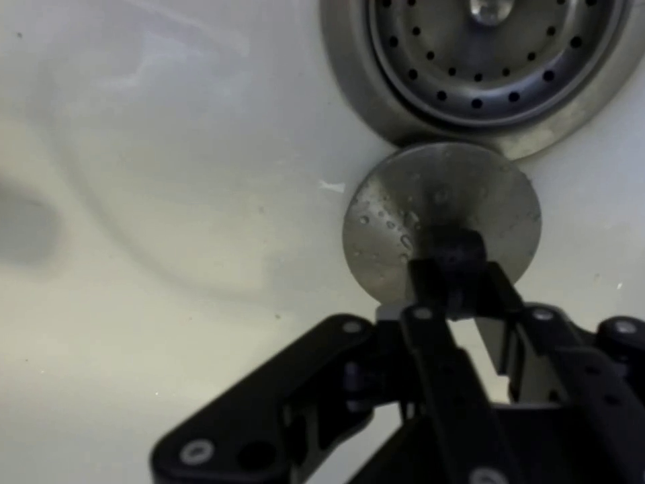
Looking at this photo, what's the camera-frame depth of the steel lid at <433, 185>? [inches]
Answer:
7 inches.
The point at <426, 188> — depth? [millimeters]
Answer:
177 millimeters.
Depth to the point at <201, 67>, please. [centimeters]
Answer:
17 centimeters.
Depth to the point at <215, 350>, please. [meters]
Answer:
0.24 meters.
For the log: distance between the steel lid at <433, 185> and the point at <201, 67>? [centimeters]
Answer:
9 centimeters.
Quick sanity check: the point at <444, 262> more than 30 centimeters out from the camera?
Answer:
No.
